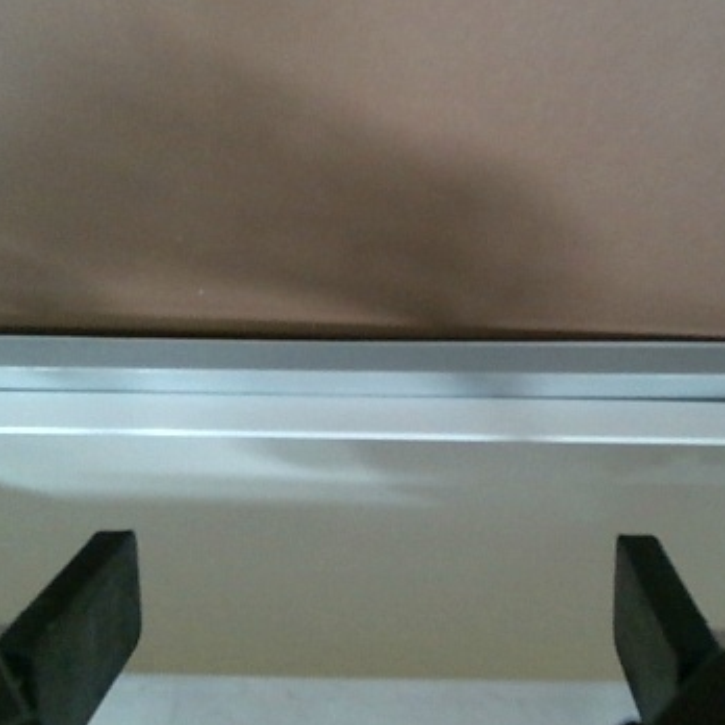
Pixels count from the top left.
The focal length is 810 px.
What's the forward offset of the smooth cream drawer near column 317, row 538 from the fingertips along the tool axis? 5.5cm
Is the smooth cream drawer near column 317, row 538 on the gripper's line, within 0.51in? no
